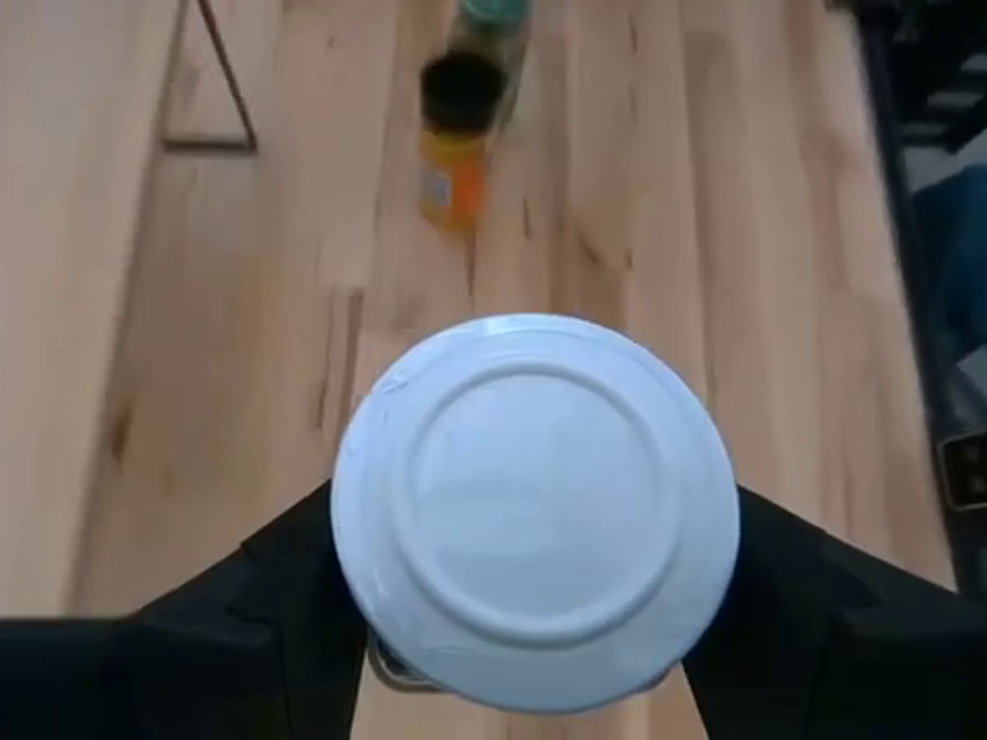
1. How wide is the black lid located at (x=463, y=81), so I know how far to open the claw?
It's about 4.3 centimeters across.
